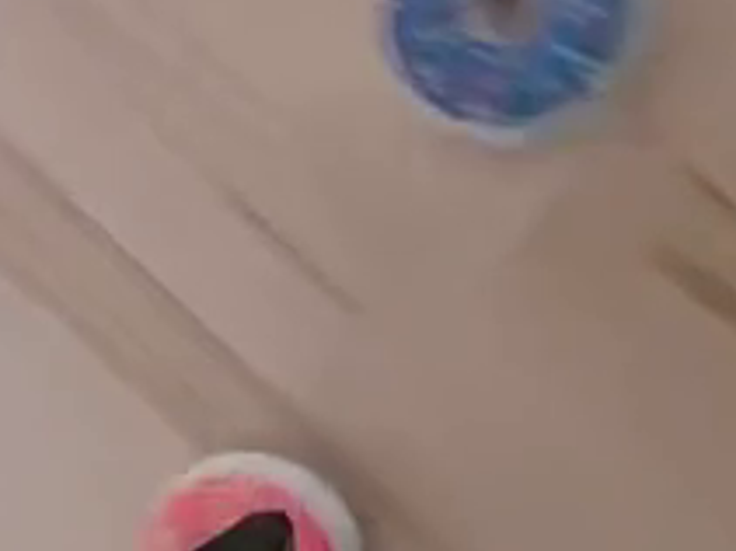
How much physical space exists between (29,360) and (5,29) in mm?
72

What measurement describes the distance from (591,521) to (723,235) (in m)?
0.064

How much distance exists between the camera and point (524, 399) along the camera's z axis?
228 mm

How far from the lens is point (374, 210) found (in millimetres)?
233

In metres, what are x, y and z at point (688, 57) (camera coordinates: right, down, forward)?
(0.061, -0.041, 0.211)

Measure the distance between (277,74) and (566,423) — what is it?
92 millimetres

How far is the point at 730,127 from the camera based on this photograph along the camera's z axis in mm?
210

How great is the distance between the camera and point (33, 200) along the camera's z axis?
0.843 ft

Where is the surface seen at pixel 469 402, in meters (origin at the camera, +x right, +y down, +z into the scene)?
(0.021, 0.027, 0.232)

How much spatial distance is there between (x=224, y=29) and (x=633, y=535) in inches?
5.25

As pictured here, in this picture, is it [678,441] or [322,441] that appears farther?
[322,441]

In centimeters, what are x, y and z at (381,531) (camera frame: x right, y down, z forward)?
(0.3, 5.6, 24.1)

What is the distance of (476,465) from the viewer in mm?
233

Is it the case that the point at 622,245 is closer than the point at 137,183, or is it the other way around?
the point at 622,245

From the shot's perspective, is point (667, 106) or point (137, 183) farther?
point (137, 183)

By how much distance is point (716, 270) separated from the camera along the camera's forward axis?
0.214 m

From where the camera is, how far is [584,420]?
225 mm

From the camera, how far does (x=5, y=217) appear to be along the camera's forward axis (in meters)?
0.260

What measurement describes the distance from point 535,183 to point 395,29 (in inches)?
1.59

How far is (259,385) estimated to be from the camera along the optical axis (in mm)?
246

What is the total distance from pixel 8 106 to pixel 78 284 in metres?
0.041
